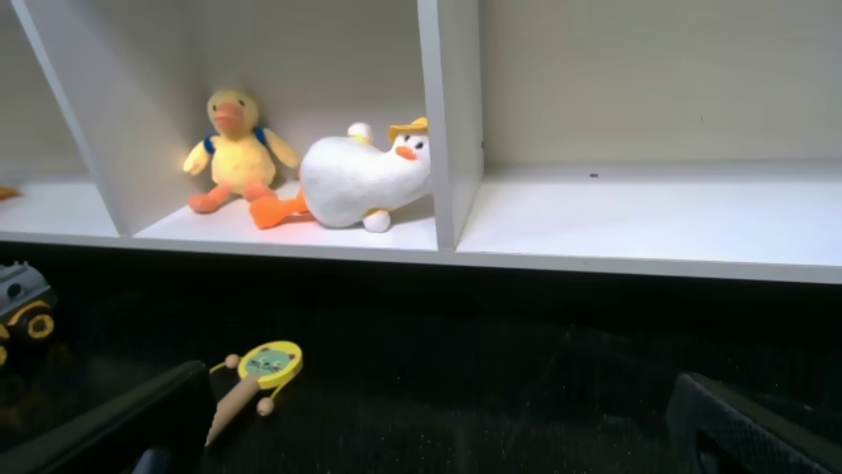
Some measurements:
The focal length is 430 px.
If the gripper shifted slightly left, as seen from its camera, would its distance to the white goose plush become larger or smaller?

smaller

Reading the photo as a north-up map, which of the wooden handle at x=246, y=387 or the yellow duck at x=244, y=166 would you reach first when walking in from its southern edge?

the wooden handle

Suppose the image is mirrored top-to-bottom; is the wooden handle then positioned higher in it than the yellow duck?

yes

